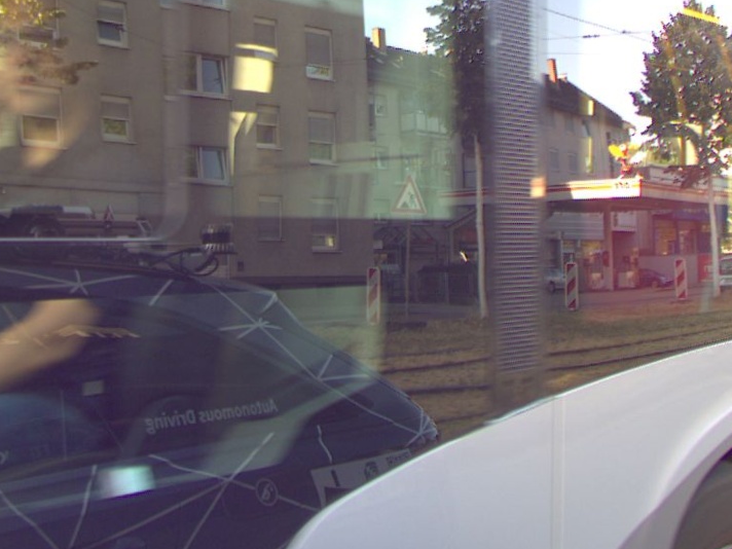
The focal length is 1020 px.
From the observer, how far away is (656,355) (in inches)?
220

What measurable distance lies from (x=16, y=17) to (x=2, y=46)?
0.27 feet

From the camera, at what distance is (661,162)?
2653mm

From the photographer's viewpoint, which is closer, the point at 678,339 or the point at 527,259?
the point at 527,259

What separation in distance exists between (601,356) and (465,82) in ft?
14.1

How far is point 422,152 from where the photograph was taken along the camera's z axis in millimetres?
1772

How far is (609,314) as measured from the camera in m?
5.04

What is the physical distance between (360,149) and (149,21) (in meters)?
0.54

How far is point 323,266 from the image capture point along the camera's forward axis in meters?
4.81

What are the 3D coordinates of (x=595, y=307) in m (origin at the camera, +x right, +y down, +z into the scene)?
(1.08, 0.15, 5.07)

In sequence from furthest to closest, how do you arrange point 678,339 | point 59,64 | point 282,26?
point 678,339
point 282,26
point 59,64

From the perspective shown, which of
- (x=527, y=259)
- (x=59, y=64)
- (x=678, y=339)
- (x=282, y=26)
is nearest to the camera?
(x=59, y=64)

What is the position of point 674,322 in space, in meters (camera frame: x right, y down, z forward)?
(1.59, 0.23, 5.57)

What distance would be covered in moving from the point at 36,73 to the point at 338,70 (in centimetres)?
56

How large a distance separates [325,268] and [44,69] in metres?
3.74

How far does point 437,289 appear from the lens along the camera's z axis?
3.02 meters

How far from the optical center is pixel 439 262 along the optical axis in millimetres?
3017

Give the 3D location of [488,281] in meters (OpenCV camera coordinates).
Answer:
(0.34, 0.02, 2.90)

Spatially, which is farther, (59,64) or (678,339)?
(678,339)

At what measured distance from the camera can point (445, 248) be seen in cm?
300

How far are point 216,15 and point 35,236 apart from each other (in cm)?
61

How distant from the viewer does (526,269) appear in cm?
284
